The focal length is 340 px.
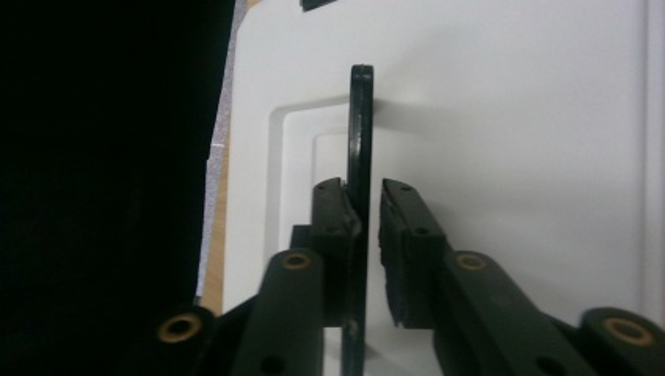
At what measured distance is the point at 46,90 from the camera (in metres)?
0.782

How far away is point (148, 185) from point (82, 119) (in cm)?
23.9

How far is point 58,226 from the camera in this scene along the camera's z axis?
2.774 ft

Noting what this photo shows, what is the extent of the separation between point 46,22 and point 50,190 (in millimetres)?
384

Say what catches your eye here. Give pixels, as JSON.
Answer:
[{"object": "handle", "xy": [361, 118]}, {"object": "white lid", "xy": [508, 118]}]

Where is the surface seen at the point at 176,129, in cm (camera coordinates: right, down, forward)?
(-46.3, -17.9, 101.7)

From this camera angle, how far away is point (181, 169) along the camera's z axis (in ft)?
3.478

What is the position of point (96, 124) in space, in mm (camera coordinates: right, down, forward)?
(-600, -165, 864)

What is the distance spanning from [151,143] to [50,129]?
22.7 centimetres

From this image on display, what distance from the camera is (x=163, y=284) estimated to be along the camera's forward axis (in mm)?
1059

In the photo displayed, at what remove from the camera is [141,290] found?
39.72 inches

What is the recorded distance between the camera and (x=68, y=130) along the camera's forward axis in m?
0.827

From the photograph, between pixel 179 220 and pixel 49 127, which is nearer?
pixel 49 127

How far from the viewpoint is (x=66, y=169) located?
0.842m

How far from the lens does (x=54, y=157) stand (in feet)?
2.695

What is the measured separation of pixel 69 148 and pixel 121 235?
269mm

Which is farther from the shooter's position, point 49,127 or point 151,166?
point 151,166
